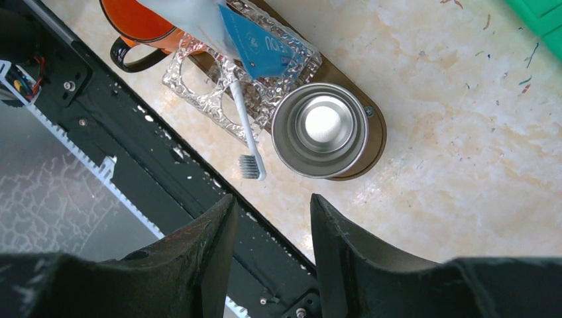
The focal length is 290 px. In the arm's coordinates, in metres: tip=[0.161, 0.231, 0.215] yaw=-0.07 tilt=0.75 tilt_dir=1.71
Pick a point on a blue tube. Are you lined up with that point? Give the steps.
Blue tube: at (255, 43)
Where the gripper would land, going straight down: (296, 169)
Error right in the picture ≈ -0.020 m
Error up in the picture ≈ 0.090 m
Picture right, in the arm's axes = (cos(yaw), sin(yaw)) = (cos(-0.07), sin(-0.07)) = (0.998, -0.070)
Picture up, in the arm's axes = (-sin(yaw), cos(yaw)) = (0.070, 0.998)
Move = error right · picture right + error up · picture up = -0.020 · (0.998, -0.070) + 0.090 · (0.070, 0.998) = (-0.014, 0.091) m
Goal = tip + move = (0.161, 0.231) + (-0.014, 0.091) = (0.147, 0.322) m
Distance to move = √((-0.014)² + 0.091²) = 0.092 m
Lined up (within 0.02 m)? 0.092 ≥ 0.02, so no
